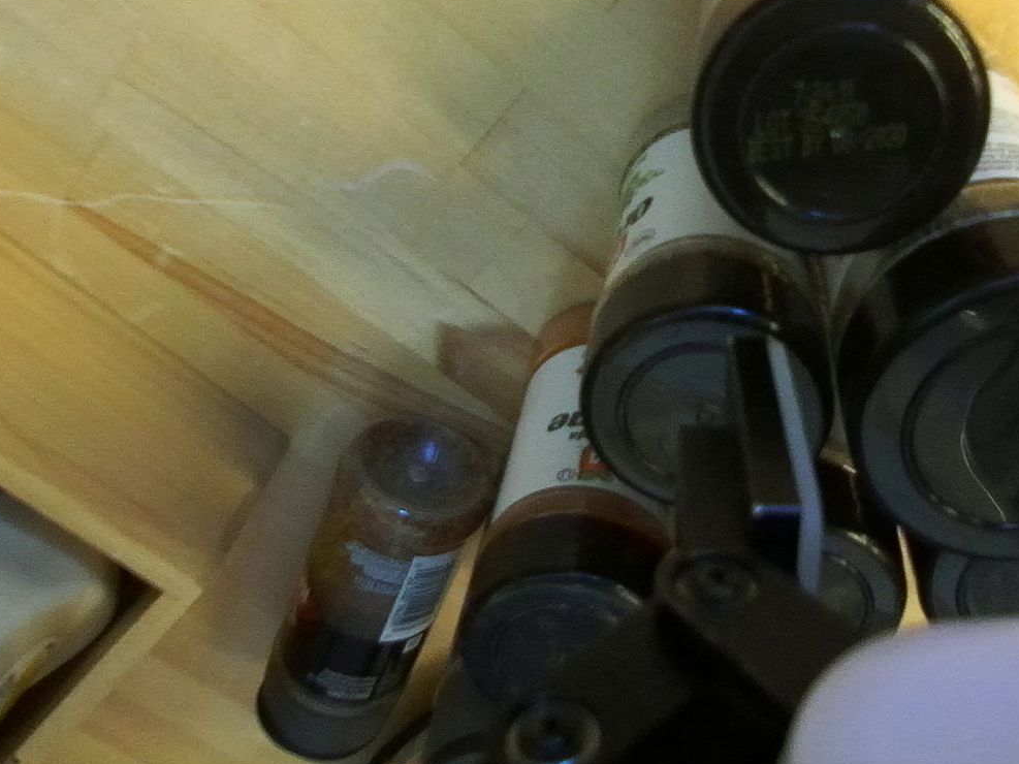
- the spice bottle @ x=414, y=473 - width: 3.9 centimetres
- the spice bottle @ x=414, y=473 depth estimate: 30.2 centimetres
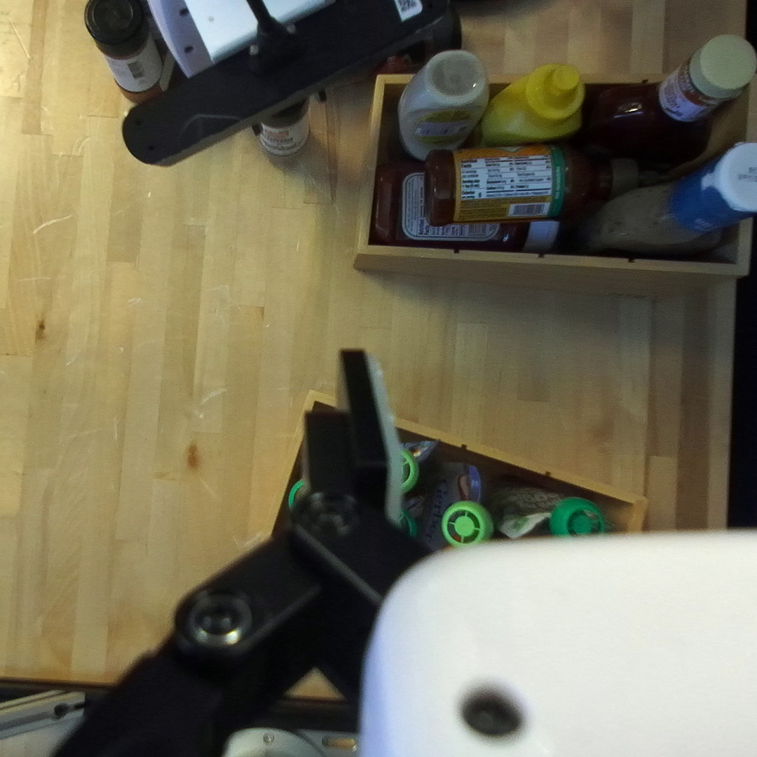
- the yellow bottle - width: 4.5 centimetres
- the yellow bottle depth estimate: 51.1 centimetres
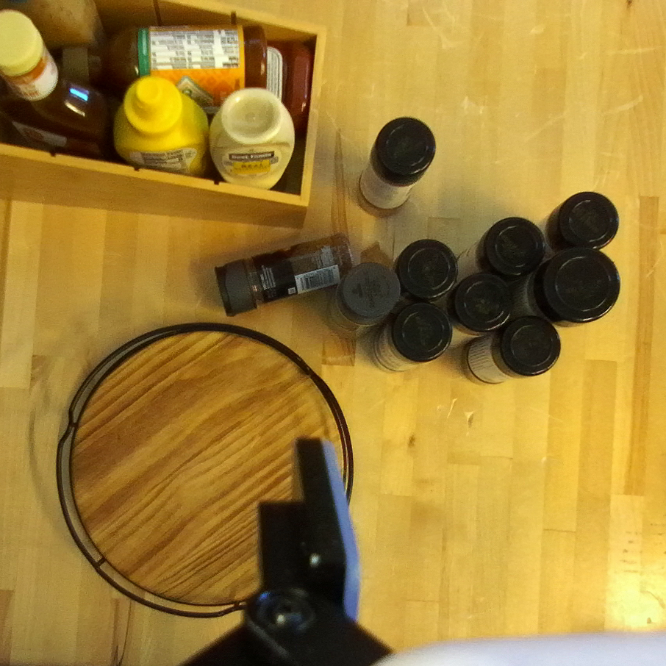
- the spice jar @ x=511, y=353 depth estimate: 56.4 centimetres
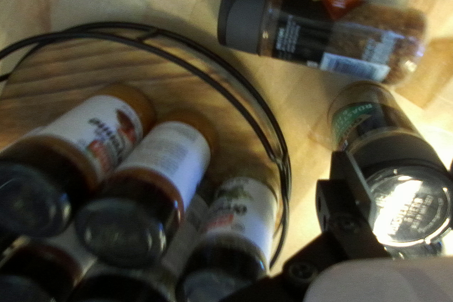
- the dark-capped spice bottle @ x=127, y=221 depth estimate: 16.4 centimetres
